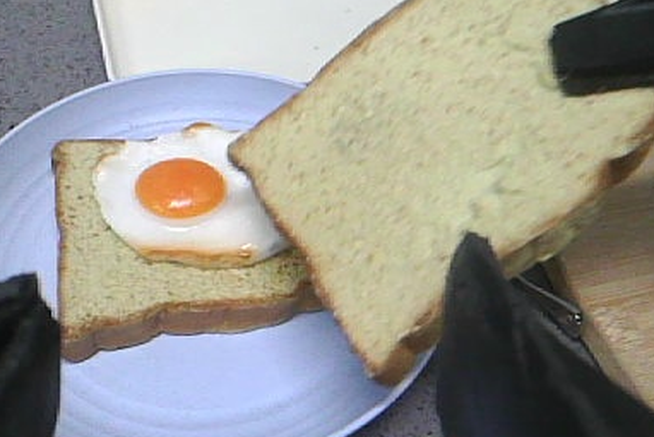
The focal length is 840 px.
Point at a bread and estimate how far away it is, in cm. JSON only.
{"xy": [439, 132], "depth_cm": 29.7}
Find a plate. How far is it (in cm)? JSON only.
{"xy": [202, 407], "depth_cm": 33.8}
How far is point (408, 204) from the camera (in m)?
0.290
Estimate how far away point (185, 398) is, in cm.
34.0
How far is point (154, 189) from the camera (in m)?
0.378
